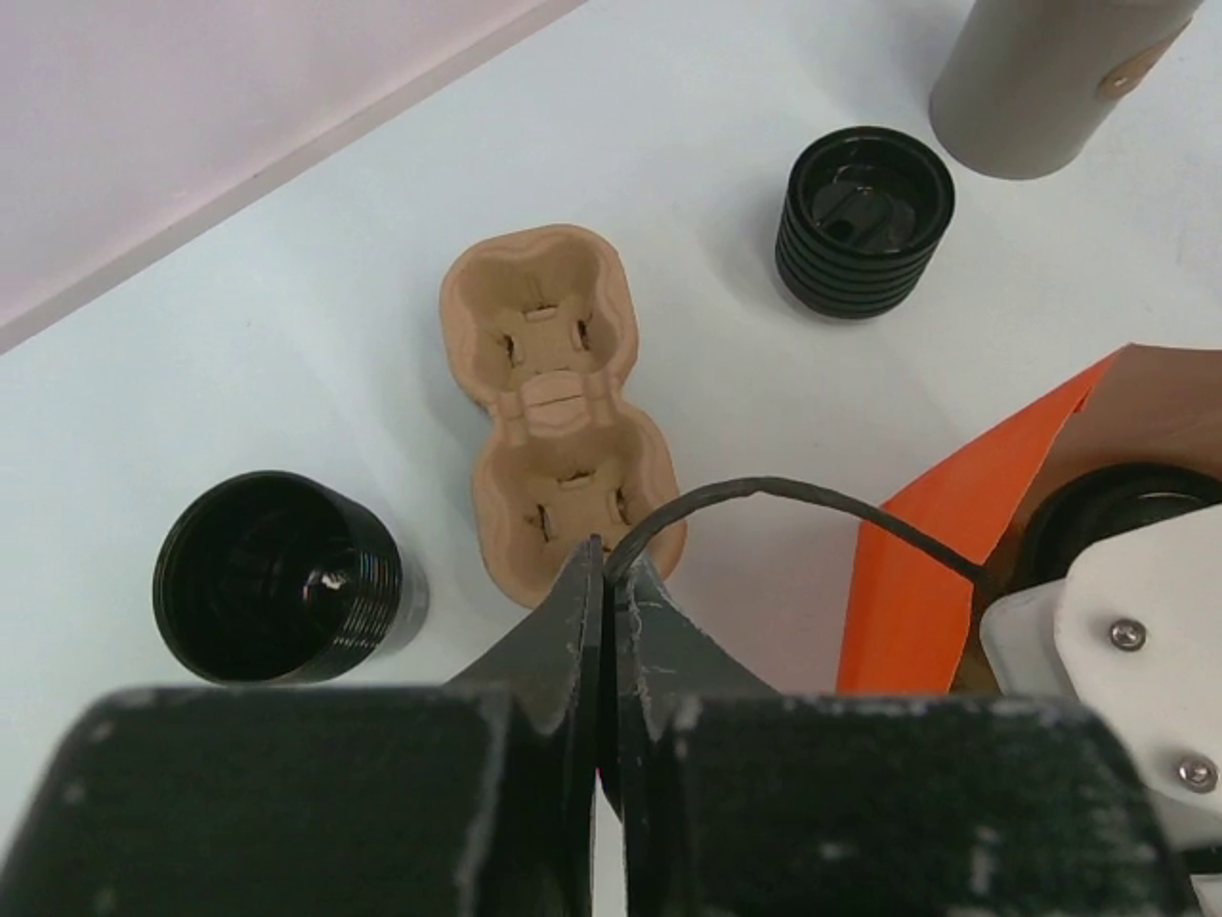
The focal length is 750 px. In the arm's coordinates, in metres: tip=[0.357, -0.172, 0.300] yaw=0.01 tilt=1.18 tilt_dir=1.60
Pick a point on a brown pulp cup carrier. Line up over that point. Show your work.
Brown pulp cup carrier: pixel (575, 467)
Where the gripper would land: (650, 644)
Gap right in the image ≈ -0.039 m
Gap up in the image ≈ 0.096 m
Image right, in the arm's axes = (cos(yaw), sin(yaw)) = (cos(0.01), sin(0.01)) = (1.000, 0.010)
Image up, in the arm's axes = (-sin(yaw), cos(yaw)) = (-0.010, 1.000)
Move = gap right × image right + gap up × image up = -0.039 × (1.000, 0.010) + 0.096 × (-0.010, 1.000) = (-0.040, 0.096) m
New position = tip + move = (0.357, -0.172) + (-0.040, 0.096) = (0.317, -0.076) m
Length of the move = √((-0.040)² + 0.096²) = 0.104 m
Lined up to begin with (within 0.02 m)? 0.104 ≥ 0.02, so no
